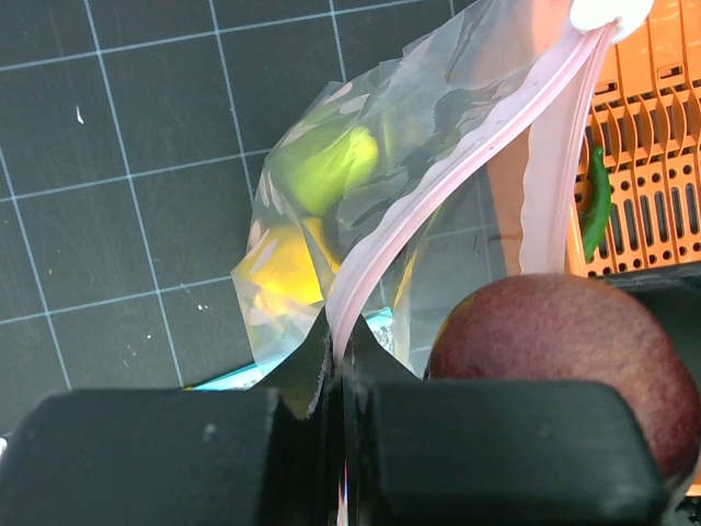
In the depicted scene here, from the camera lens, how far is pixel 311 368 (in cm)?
9.2

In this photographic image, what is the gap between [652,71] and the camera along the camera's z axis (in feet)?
1.276

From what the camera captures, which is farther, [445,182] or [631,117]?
[631,117]

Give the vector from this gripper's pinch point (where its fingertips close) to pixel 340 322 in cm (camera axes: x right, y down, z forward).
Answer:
(0.0, -0.3, -3.2)

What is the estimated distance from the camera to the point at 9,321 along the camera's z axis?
0.394 meters

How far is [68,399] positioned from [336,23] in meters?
0.415

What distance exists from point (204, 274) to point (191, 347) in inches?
2.86

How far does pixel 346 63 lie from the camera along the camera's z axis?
386 mm

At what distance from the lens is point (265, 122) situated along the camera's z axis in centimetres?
38.8

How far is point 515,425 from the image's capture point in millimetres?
32

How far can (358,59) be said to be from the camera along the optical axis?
1.269 feet

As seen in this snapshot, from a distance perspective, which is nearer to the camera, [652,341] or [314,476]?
[314,476]

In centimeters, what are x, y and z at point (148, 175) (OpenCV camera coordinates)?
(-18.4, -8.1, 38.7)

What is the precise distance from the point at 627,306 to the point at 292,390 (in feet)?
0.227

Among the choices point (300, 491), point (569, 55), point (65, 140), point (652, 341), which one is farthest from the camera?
point (65, 140)

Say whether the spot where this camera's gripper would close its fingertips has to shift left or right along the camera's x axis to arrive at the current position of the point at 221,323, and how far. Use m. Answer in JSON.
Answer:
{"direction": "left", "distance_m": 0.120}

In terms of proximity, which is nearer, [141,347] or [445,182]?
[445,182]

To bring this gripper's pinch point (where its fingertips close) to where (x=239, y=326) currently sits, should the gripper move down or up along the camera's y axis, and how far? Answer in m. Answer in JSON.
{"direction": "down", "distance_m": 0.040}

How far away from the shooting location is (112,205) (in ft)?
1.272

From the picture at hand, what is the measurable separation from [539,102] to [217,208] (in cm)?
33.7

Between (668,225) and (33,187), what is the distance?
59.3cm

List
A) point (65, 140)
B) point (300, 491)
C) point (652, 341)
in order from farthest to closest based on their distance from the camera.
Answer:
point (65, 140) → point (652, 341) → point (300, 491)

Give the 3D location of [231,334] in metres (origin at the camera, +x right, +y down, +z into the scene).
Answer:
(-0.115, 0.066, 0.412)

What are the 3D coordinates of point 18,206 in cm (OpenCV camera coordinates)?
(-29.9, -5.3, 38.1)

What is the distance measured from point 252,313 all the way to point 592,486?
15.00 inches

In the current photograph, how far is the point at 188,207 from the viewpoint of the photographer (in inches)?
15.47

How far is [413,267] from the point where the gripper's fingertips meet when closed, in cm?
28.2
